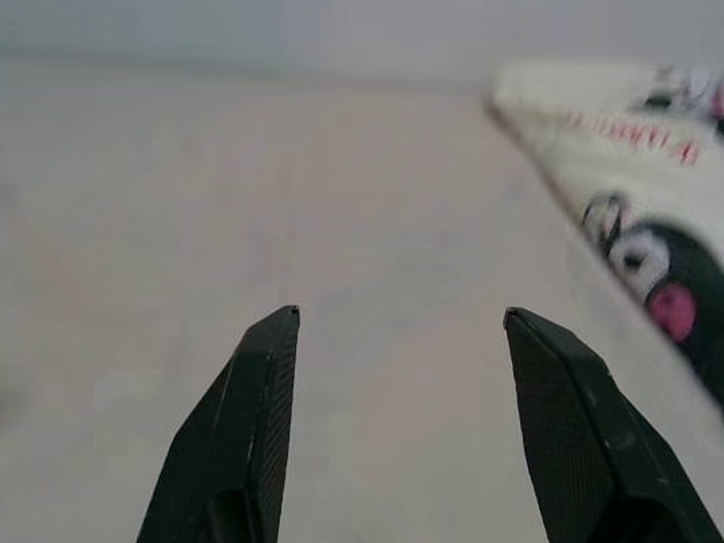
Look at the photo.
Query: Who's farther from the camera here, pixel (542, 258) or pixel (170, 373)? Tell me briefly.
Result: Pixel (542, 258) is deeper.
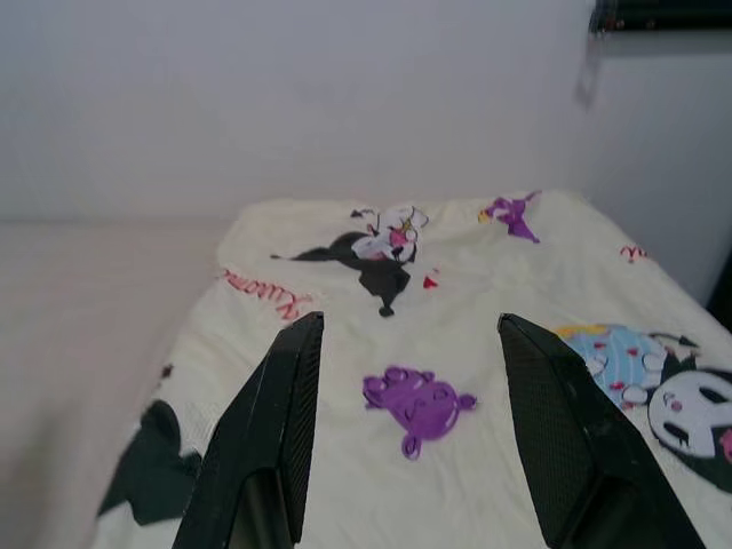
Query: Who's farther from the camera here, pixel (236, 407) or pixel (413, 156)? Tell me briefly.
Result: Pixel (413, 156) is deeper.
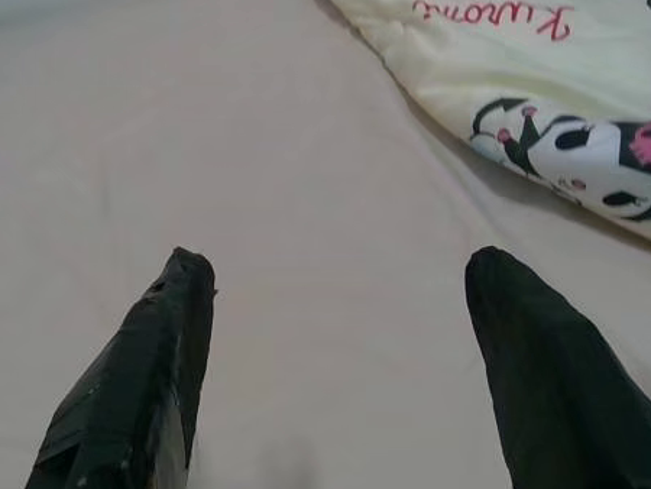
Query: Who's farther from the camera here, pixel (317, 340) or pixel (606, 32)? Tell me briefly.
Result: Pixel (606, 32) is deeper.
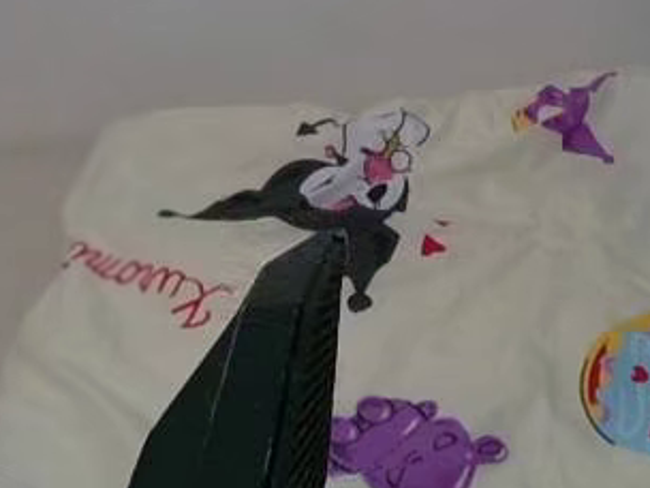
Query: Who's farther from the camera here, pixel (84, 270) or pixel (302, 13)? Tell me briefly.
Result: Pixel (302, 13) is deeper.
